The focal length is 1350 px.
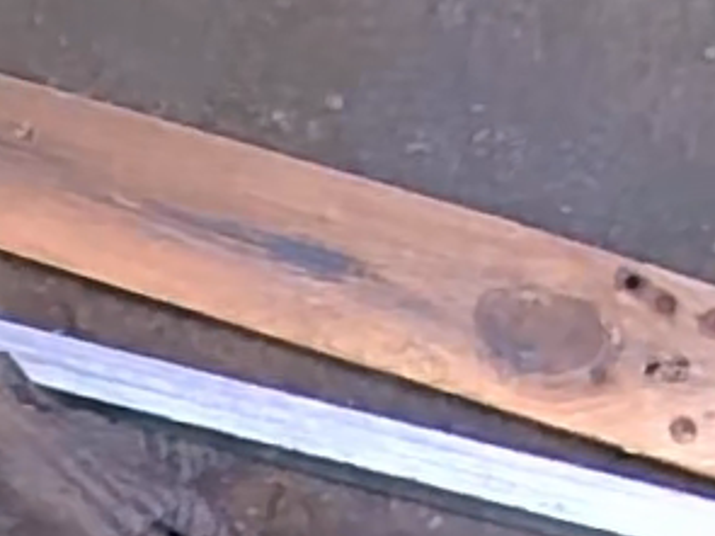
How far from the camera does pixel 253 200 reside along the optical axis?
47.3 centimetres

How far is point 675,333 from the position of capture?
0.460 m

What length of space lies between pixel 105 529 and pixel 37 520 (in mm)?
22

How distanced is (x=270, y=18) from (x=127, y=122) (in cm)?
6.7

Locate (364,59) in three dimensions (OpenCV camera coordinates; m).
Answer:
(0.002, -0.075, 0.498)

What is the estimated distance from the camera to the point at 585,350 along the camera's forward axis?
0.459 m

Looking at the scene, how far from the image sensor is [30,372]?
45.5 centimetres

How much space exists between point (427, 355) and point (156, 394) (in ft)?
0.306

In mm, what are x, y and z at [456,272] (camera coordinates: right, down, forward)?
(33, 2, 467)

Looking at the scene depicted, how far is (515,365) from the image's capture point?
0.459 meters

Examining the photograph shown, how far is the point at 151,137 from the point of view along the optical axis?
479 millimetres

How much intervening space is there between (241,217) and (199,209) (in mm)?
15

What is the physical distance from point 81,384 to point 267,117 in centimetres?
11.9

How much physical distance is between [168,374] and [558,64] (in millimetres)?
177

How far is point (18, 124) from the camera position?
481 millimetres

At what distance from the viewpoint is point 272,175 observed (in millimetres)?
476

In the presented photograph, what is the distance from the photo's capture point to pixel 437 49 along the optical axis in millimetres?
498

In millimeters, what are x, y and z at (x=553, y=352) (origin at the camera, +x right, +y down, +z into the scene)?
(65, 29, 459)
